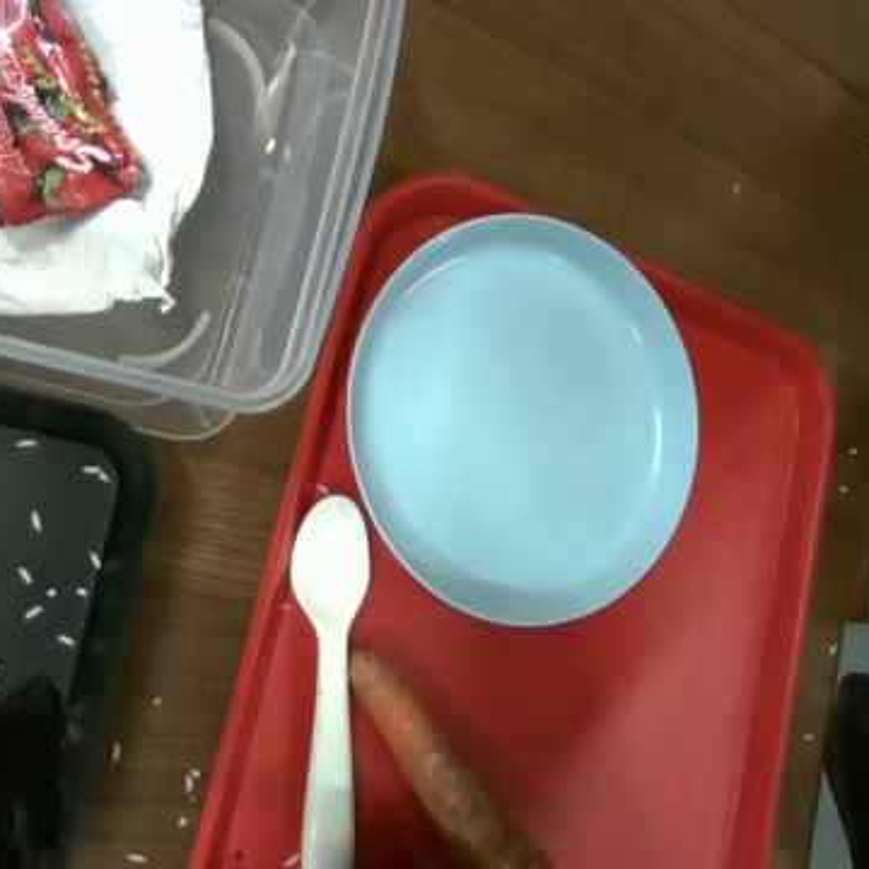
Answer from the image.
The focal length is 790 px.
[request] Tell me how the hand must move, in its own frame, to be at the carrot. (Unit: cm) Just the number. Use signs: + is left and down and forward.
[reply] [-1.3, 21.3, 15.1]
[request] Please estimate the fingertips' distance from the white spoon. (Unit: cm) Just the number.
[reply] 23.0
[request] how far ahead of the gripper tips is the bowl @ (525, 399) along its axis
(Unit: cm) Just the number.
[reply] 27.1
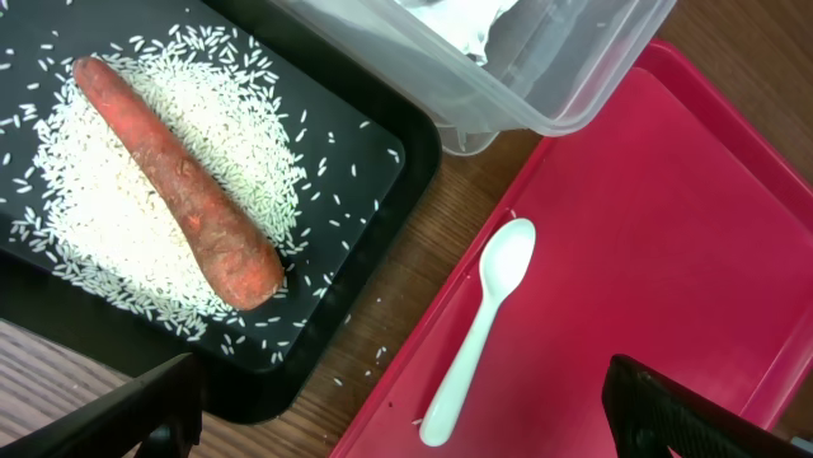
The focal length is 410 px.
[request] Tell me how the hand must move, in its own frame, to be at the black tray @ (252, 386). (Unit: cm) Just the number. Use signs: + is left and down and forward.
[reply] [8.8, 11.2, 10.1]
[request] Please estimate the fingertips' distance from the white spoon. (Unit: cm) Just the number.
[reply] 18.1
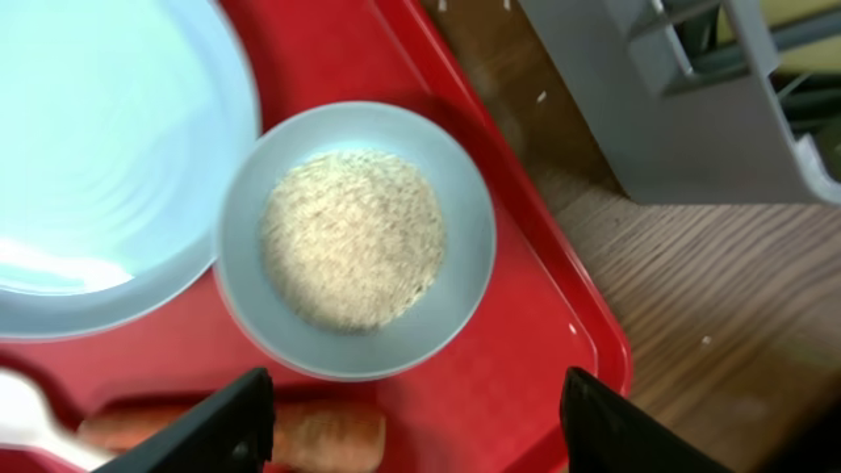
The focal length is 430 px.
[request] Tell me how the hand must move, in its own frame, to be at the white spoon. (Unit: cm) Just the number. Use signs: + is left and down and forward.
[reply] [18.3, 9.6, 6.8]
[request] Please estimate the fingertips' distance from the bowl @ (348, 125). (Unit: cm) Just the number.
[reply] 13.3
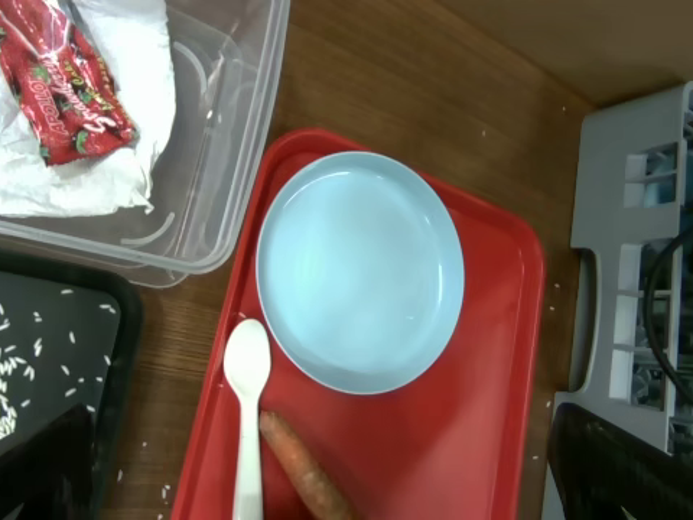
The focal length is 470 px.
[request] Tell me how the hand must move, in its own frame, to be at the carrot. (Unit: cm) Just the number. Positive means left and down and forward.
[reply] [0.9, 20.2, 15.4]
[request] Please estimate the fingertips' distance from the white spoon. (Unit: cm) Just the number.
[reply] 23.6
